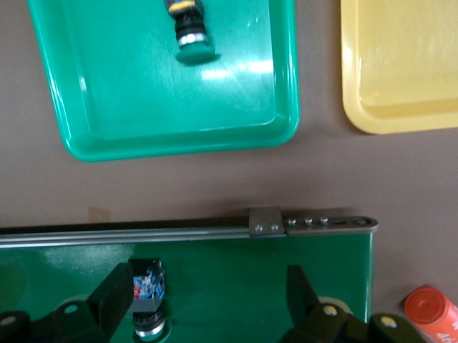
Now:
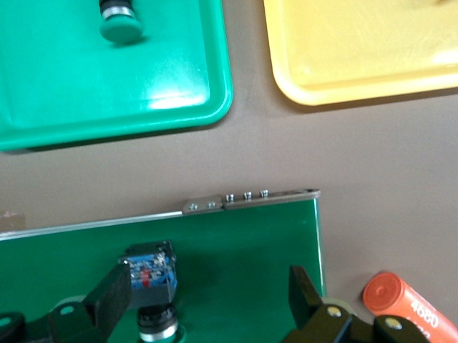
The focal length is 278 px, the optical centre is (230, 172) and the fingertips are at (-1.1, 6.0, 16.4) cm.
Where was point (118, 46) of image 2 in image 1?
[190, 64]
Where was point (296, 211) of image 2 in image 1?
[352, 242]
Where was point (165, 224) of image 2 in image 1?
[235, 242]
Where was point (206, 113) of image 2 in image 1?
[273, 137]
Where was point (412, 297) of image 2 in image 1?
[455, 317]
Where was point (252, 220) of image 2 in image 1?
[312, 247]
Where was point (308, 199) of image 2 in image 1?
[365, 233]
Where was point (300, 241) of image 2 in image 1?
[353, 268]
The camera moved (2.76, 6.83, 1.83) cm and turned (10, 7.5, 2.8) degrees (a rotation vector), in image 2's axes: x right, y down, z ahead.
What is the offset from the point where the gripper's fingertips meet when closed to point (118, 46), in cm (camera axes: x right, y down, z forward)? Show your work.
Match in image 1: (190, 64)
Lens distortion: small
Without the rotation = (190, 64) rotated by (-10, -7.5, -2.8) degrees = (151, 118)
Shift in y = 118 - 46 = 72 px
Pixels from centre = 118 - 172 = -54 px
Depth = (focal length × move down - pixels from centre × move ahead) / shift = (278 × 6.83 - (-54) × 1.83) / 72 = (1898.74 - (-98.82)) / 72 = 1997.56 / 72 = 27.7 cm
Right of the camera ≈ -11.4 cm
Down from the camera ≈ -12.8 cm
Offset = (right, down, depth) - fingertips = (-11.4, -12.8, 27.7) - (-1.1, 6.0, 16.4) = (-10.3, -18.8, 11.3) cm
Between the fingers? no
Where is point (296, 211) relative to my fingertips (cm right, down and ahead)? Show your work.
Match in image 1: (352, 242)
Lens distortion: small
Without the rotation = (352, 242) rotated by (-10, -7.5, -2.8) degrees = (321, 286)
Shift in y = 286 - 211 = 75 px
Pixels from centre = 286 - 172 = 114 px
Depth = (focal length × move down - pixels from centre × move ahead) / shift = (278 × 6.83 - 114 × 1.83) / 75 = (1898.74 - 208.62) / 75 = 1690.12 / 75 = 22.5 cm
Right of the camera = (x - centre x) × depth / focal length = (296 - 230) × 22.5 / 278 = 5.3 cm
Down from the camera = (y - centre y) × depth / focal length = (211 - 172) × 22.5 / 278 = 3.2 cm
Offset = (right, down, depth) - fingertips = (5.3, 3.2, 22.5) - (-1.1, 6.0, 16.4) = (6.4, -2.8, 6.1) cm
Between the fingers? no
